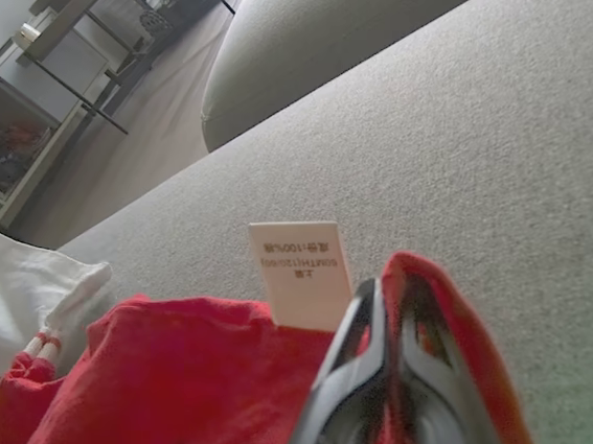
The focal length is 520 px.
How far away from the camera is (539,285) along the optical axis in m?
0.13

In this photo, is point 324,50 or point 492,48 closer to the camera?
point 492,48

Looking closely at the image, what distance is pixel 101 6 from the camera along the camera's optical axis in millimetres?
2563

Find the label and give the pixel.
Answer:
(299,274)

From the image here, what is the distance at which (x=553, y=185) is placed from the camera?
0.14 metres

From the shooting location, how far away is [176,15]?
100.15 inches

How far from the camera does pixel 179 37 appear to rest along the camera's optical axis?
2.57 metres

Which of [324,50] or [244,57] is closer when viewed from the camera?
[324,50]

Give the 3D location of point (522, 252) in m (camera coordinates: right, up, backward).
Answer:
(0.063, -0.009, -0.138)

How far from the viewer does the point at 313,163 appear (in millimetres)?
263

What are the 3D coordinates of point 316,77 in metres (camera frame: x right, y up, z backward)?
(0.020, 0.139, -0.499)

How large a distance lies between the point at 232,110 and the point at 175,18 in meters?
2.21

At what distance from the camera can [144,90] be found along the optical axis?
7.809ft

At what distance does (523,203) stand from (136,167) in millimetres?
1772

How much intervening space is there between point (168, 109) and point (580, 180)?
6.340 feet

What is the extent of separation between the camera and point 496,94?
19.0 cm

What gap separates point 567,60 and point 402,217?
0.274 ft
